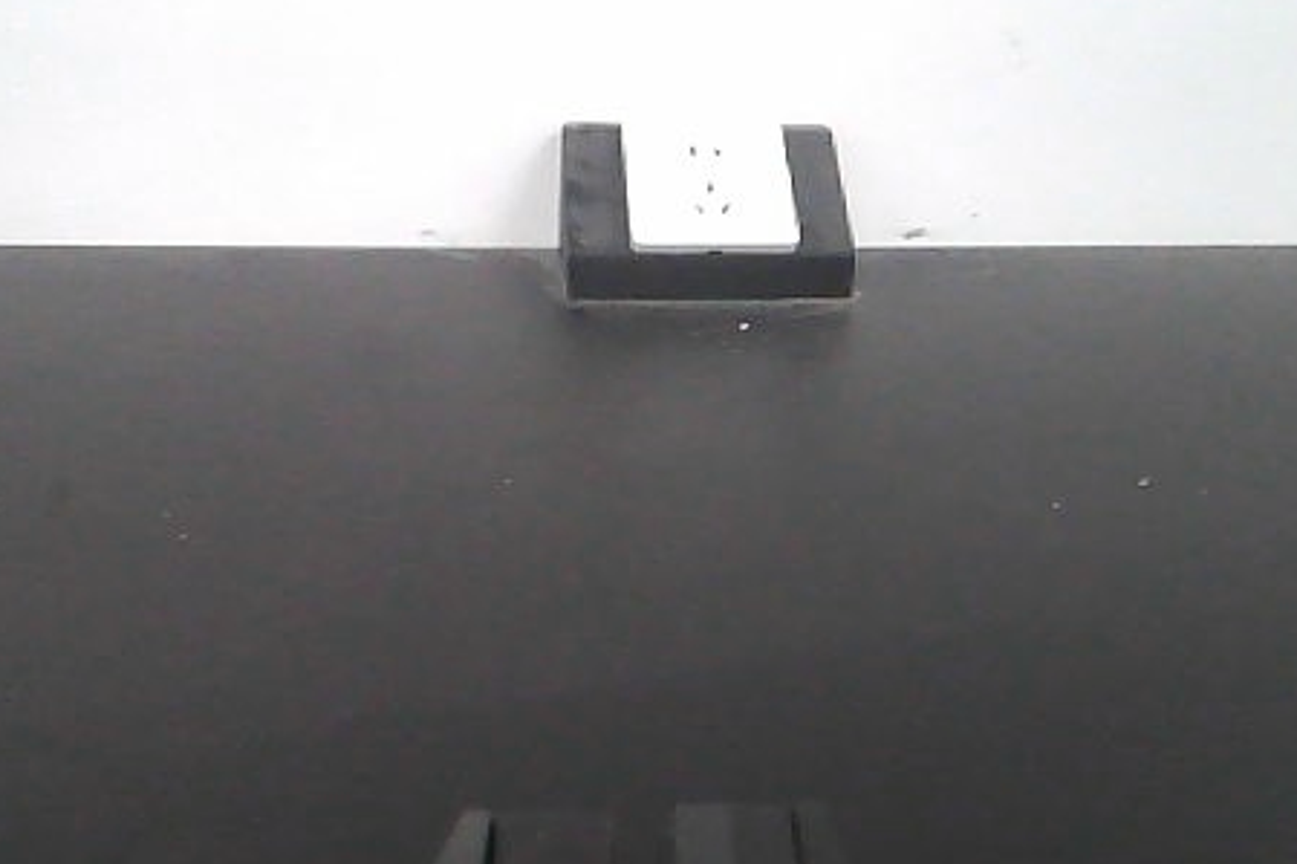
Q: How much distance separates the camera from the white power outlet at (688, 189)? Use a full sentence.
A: The white power outlet at (688, 189) lies at roughly 0.731 meters from the camera.
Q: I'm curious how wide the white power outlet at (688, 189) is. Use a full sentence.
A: Side to side, the width of the white power outlet at (688, 189) is about 0.086 meters.
